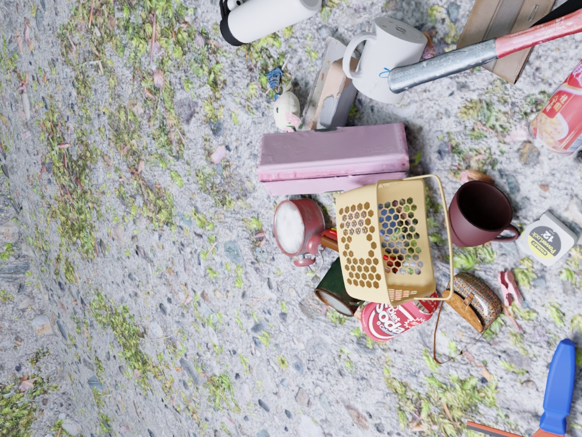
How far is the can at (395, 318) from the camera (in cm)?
96.1
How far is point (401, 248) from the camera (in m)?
0.77
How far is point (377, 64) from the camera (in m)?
0.78
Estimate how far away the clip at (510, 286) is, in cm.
83.4
